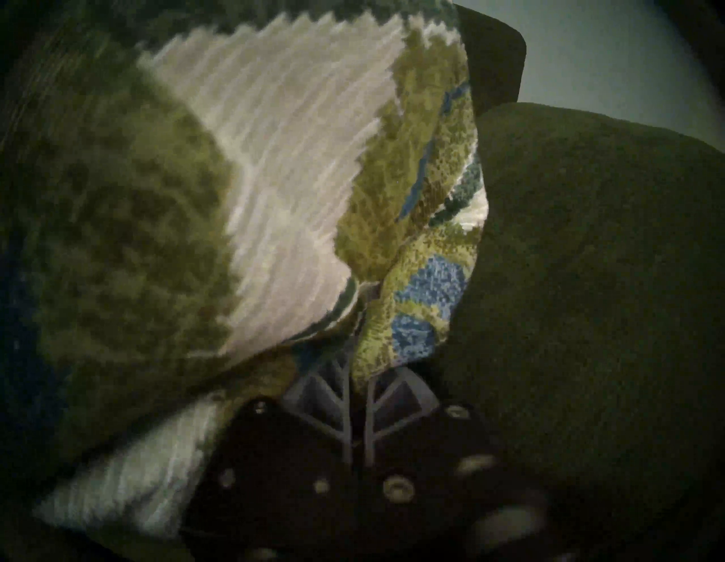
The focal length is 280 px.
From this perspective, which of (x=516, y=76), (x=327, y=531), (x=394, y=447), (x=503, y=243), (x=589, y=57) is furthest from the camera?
(x=589, y=57)

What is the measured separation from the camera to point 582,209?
127 millimetres

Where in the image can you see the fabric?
(392, 274)

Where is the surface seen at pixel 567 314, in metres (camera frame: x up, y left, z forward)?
(-0.015, -0.086, 0.104)

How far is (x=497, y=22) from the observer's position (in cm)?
40.6

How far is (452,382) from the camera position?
0.142m

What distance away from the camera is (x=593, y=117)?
18.4 cm

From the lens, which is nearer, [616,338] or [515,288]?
[616,338]

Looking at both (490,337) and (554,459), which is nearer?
(554,459)

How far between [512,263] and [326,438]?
0.124m

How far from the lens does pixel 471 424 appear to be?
0.247ft

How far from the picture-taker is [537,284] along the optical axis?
0.122 meters

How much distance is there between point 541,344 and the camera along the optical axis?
0.107 meters

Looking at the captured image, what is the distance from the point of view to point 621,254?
10.0 centimetres

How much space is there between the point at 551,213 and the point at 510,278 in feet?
0.152

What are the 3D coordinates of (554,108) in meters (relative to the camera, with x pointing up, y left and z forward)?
(0.168, -0.194, 0.232)

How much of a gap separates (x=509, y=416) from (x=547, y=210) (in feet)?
0.367

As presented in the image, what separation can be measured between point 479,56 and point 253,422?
578 mm
